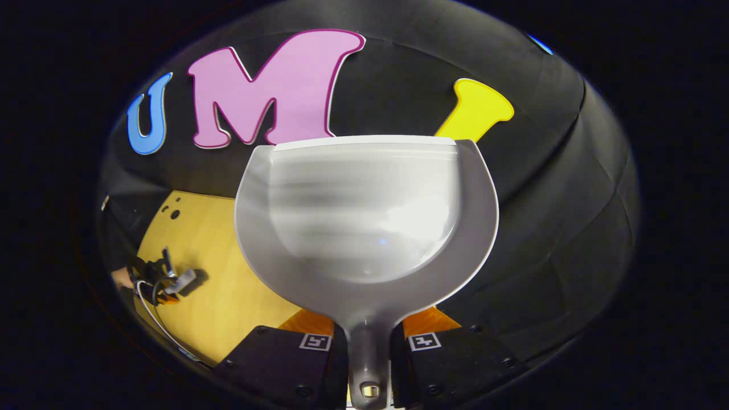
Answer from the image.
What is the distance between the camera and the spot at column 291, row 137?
317 millimetres

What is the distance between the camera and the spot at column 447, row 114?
268 millimetres

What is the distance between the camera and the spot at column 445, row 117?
275 millimetres

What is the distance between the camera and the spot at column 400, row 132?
320 millimetres

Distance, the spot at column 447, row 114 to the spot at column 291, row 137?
303 millimetres

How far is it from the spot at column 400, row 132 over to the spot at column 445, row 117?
96 millimetres

